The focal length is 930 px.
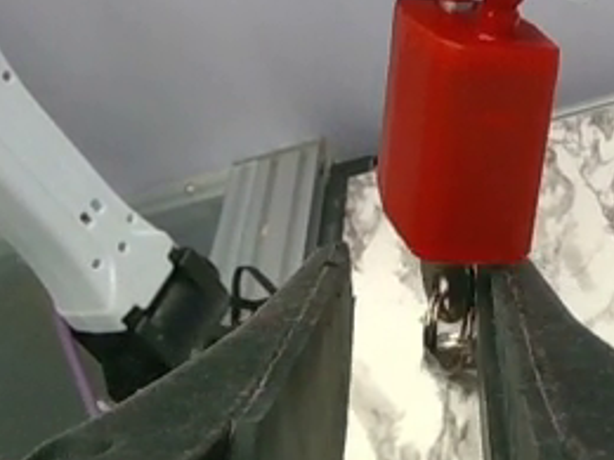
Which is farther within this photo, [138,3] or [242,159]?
[242,159]

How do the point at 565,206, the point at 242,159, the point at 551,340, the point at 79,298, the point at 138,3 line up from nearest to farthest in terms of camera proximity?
the point at 551,340 → the point at 79,298 → the point at 565,206 → the point at 138,3 → the point at 242,159

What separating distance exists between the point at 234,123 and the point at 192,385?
790 millimetres

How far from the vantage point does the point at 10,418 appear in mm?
788

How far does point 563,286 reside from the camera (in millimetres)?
631

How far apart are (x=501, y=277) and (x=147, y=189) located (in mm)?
838

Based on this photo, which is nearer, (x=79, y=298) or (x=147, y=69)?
(x=79, y=298)

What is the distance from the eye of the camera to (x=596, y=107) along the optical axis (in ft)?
2.448

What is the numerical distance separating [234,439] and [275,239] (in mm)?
728

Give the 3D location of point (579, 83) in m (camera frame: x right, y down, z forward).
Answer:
(0.241, -0.129, 0.790)

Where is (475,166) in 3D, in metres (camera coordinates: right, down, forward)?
(0.022, -0.008, 0.121)

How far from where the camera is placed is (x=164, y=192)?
3.040 feet

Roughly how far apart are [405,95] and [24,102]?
41.8 cm

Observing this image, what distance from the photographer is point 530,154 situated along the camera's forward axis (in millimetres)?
121

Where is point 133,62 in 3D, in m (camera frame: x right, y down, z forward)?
(-0.150, -0.149, 0.836)

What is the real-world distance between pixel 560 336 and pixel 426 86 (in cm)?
3.8

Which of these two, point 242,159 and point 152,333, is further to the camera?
point 242,159

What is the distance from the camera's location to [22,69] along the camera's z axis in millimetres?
852

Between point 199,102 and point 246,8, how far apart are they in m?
0.115

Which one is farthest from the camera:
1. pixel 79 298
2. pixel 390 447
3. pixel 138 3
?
pixel 138 3

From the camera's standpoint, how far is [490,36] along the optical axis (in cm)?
11.7

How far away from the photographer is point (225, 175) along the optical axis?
90.2 centimetres

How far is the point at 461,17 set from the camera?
0.401 feet
